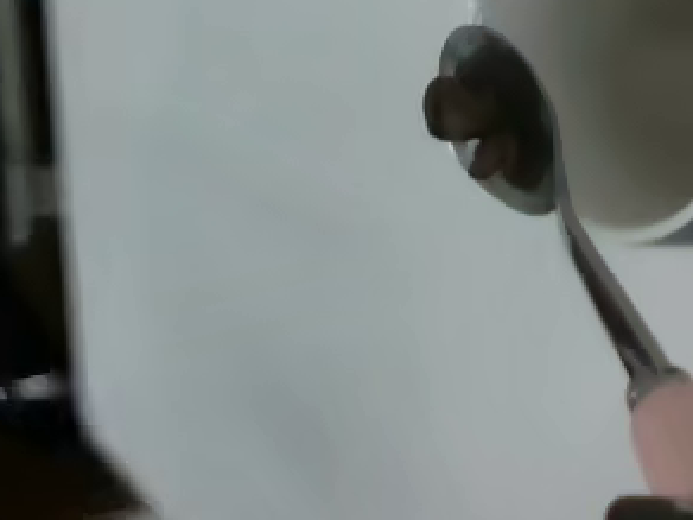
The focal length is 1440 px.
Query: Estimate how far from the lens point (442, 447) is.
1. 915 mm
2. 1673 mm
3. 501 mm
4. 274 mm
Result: 3.
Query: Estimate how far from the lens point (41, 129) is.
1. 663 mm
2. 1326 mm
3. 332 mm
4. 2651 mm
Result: 2.
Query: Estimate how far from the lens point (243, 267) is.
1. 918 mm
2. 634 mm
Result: 2.
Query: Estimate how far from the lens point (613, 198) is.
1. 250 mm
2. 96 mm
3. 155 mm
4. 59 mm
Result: 1.
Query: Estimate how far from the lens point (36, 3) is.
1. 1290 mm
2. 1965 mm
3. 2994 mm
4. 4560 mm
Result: 1.
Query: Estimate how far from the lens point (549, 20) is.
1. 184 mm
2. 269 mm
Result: 2.
